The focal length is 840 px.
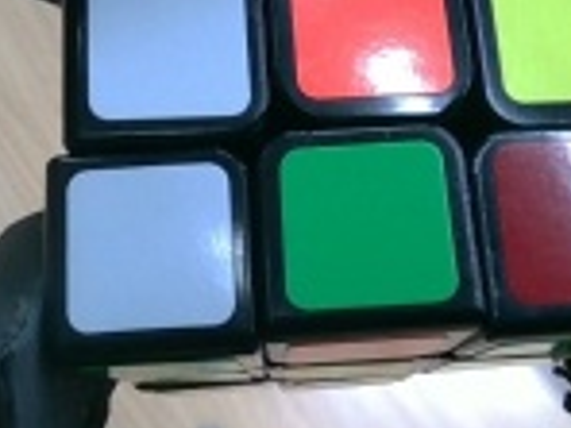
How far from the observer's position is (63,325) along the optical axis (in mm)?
71

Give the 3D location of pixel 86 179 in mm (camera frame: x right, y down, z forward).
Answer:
(-18, -3, 75)

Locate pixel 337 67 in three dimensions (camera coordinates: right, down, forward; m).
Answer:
(0.005, -0.014, 0.079)

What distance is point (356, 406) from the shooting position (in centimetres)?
36.7

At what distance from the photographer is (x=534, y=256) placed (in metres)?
0.075

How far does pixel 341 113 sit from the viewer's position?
7.8 cm

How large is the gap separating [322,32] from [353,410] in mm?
302

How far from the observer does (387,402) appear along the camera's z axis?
0.388 m

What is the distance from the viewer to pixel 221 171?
7.7 centimetres

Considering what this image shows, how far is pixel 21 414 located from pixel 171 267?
0.017 meters

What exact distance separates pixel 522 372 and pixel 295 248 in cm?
49.6

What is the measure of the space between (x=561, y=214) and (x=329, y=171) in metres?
0.021

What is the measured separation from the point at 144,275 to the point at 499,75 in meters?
0.038

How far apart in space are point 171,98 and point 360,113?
0.018 meters

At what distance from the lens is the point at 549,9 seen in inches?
3.23

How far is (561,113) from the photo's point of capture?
0.079 meters

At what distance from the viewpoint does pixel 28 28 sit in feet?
1.562

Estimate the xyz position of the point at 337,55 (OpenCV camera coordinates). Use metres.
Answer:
(0.005, -0.015, 0.080)
